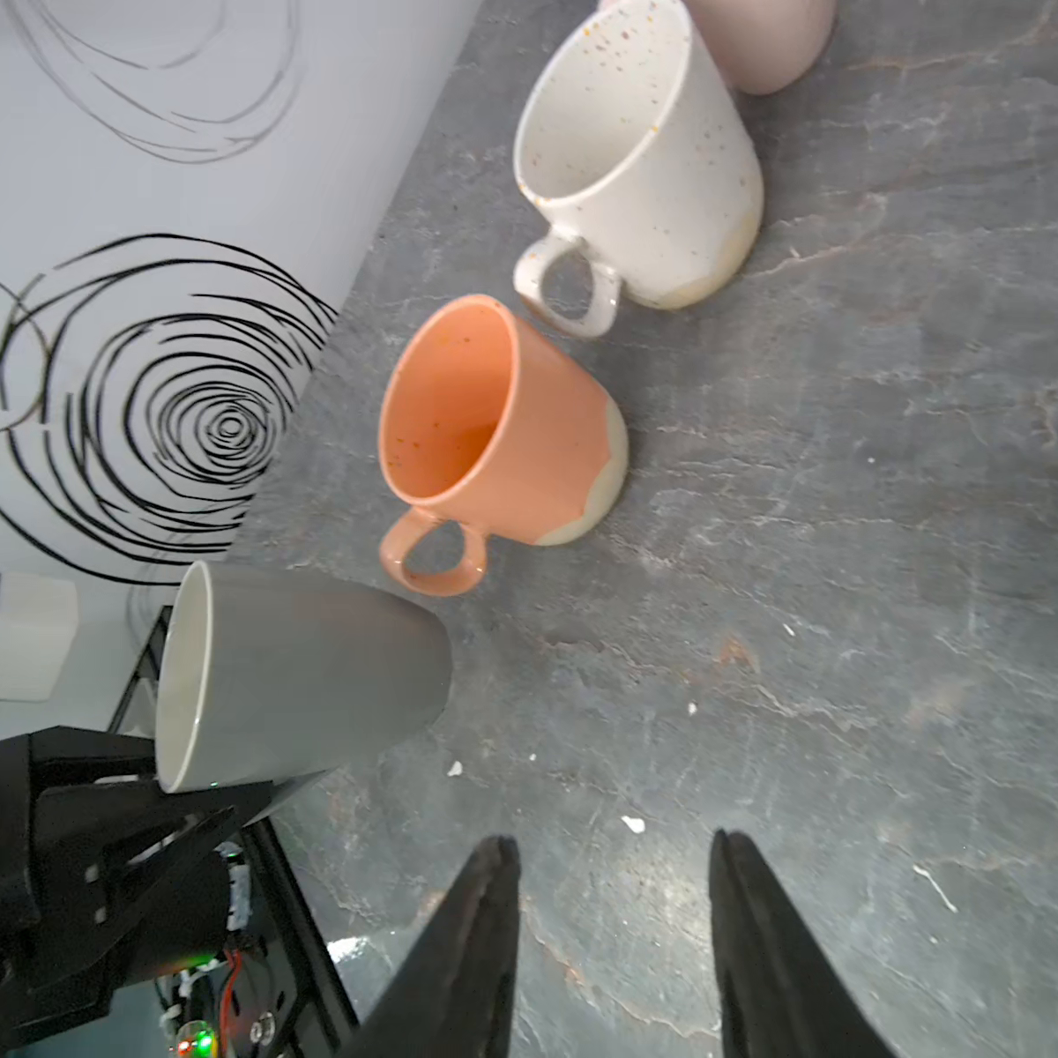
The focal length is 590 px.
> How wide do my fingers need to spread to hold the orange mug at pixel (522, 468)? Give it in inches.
~4.3 inches
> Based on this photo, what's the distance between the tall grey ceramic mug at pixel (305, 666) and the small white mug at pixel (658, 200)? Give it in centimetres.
~22.2 centimetres
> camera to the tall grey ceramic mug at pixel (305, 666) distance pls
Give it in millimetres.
~230 millimetres
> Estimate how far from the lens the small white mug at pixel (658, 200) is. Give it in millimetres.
~238 millimetres
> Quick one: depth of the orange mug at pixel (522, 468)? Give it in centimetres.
~24.1 centimetres
